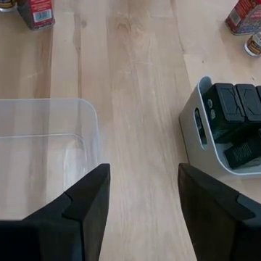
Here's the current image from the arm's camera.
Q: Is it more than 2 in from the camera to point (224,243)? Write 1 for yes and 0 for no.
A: 1
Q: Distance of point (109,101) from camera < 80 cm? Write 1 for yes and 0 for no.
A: 1
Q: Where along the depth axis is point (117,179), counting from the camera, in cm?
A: Looks like 32.0 cm.
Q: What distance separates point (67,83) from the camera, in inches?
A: 14.3 in from the camera.
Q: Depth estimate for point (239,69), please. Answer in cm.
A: Depth: 45.4 cm.
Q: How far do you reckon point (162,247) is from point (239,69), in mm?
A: Looks like 351 mm.
